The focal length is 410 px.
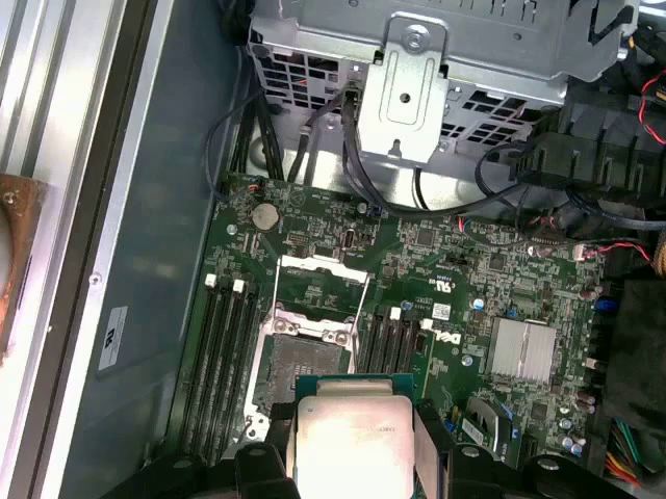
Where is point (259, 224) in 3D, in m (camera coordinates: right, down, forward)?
(-0.053, -0.022, 0.309)

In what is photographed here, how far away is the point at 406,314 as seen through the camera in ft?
0.974

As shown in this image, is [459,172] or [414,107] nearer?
[414,107]

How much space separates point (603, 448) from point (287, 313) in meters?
0.246

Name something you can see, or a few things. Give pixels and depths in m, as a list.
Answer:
- metal drive cage [437,61]: 0.241 m
- cpu cover [326,266]: 0.314 m

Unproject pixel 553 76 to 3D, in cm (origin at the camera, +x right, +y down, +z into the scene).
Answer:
(13.0, -10.4, 24.0)

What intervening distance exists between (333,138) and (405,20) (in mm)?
111

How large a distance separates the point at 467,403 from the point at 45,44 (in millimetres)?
440

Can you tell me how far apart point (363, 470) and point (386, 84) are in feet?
0.658

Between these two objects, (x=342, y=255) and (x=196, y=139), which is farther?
(x=342, y=255)

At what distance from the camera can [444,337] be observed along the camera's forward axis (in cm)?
31.2

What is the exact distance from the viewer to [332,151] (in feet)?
1.098

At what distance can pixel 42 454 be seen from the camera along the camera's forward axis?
0.518ft

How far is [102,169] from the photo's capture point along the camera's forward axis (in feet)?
0.537

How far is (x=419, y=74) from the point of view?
0.241 metres

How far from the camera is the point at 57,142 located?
0.336m

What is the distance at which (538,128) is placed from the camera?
0.873ft

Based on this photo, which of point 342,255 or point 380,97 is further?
point 342,255
